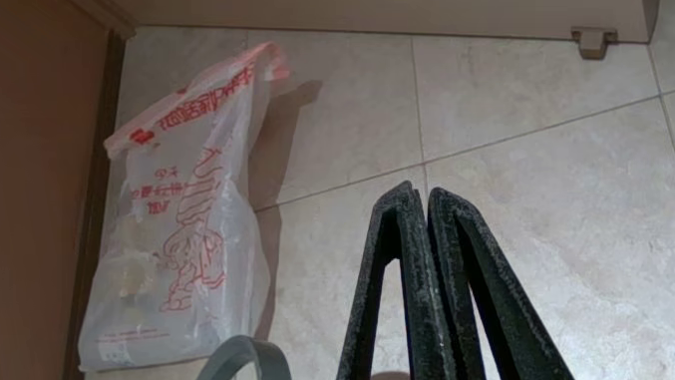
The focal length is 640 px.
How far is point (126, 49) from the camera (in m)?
1.248
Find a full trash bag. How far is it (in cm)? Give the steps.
Pixel: (175, 269)
Edge pixels: (167, 364), (205, 68)
Apparent size = sqrt((205 - 167)**2 + (364 - 68)**2) = 298 px
Actual size ~ 42.7 cm
Distance = focal length * actual size / apparent size = 640 * 42.7 / 298 = 91.7 cm
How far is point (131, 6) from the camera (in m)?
1.171
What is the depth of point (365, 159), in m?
0.897
